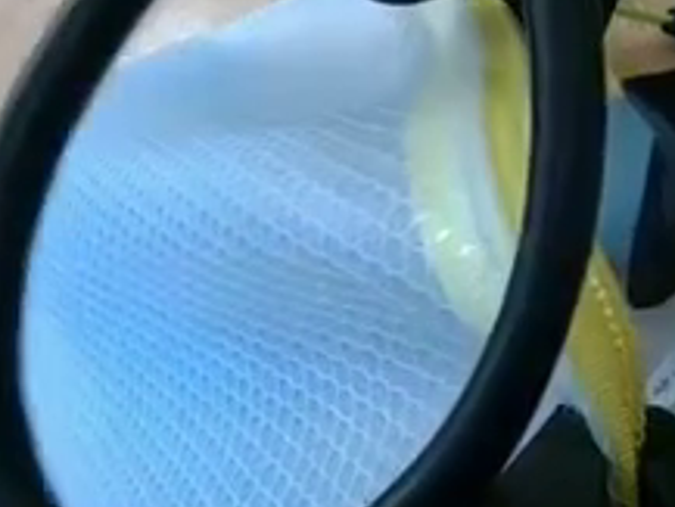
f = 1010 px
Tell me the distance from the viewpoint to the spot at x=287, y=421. 10.3 in
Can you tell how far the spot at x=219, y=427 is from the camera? 10.5 in
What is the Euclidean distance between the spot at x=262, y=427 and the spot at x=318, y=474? 0.9 in
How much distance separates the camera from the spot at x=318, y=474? 9.8 in
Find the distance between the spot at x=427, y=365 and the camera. 9.9 in
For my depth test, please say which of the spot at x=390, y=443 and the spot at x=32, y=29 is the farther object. The spot at x=32, y=29
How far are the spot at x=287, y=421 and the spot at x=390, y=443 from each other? 1.2 in
